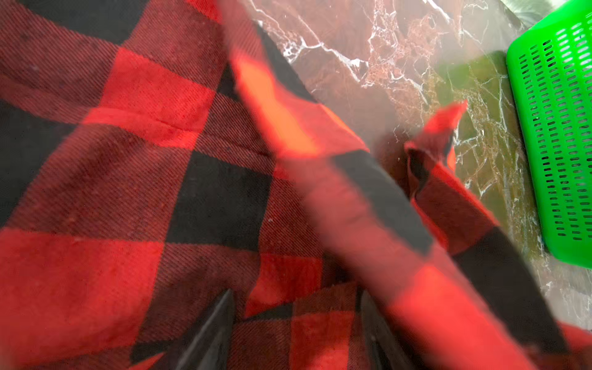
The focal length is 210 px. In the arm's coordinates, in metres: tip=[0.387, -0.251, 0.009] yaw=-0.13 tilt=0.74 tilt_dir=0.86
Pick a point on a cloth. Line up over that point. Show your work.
Cloth: pixel (186, 181)
Going straight down, the gripper lands at: (290, 302)
Offset right in the image: about -0.046 m
Offset up in the image: about 0.050 m
Image right, in the arm's axes = (cos(yaw), sin(yaw)) = (cos(-0.13), sin(-0.13)) = (0.992, -0.130)
Image up, in the arm's axes = (-sin(yaw), cos(yaw)) = (0.130, 0.992)
Move = offset right * image right + offset up * image up = -0.046 * (0.992, -0.130) + 0.050 * (0.130, 0.992) = (-0.039, 0.056) m
Target = tip + move = (0.387, -0.251) + (-0.039, 0.056) = (0.348, -0.195) m
Length of the move = sqrt((-0.039)^2 + 0.056^2) = 0.068 m
Lined up before the move (within 0.02 m)? 0.068 >= 0.02, so no
